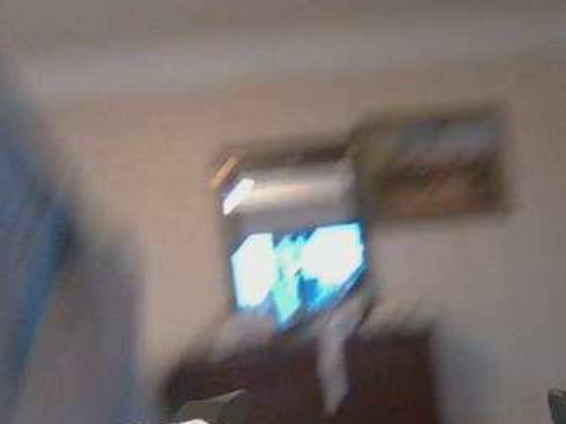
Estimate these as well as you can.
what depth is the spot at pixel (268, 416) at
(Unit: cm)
I'd estimate 296.7 cm.
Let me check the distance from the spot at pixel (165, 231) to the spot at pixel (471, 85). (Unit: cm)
Best guess: 185.4 cm.
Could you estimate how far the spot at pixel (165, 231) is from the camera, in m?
Roughly 3.591 m from the viewpoint.
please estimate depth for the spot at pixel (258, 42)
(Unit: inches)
Roughly 145.3 in.
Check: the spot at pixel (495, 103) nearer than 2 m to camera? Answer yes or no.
no
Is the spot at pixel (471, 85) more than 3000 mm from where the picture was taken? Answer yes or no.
yes
